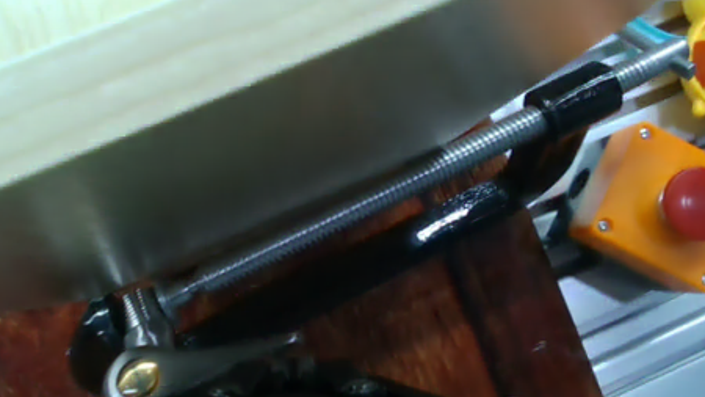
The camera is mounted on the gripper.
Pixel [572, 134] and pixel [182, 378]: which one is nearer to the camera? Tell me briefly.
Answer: Pixel [182, 378], it seems.
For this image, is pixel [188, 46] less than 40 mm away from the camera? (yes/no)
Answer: No.
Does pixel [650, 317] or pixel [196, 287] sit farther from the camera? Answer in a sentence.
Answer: The farther one is pixel [650, 317].
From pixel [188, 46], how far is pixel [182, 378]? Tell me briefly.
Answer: approx 192 mm
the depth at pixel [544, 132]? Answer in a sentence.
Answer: The camera is 348 mm from pixel [544, 132].
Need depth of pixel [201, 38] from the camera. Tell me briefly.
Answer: About 77 mm from the camera.
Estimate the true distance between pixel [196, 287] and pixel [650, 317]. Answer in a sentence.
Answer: My estimate is 303 mm.
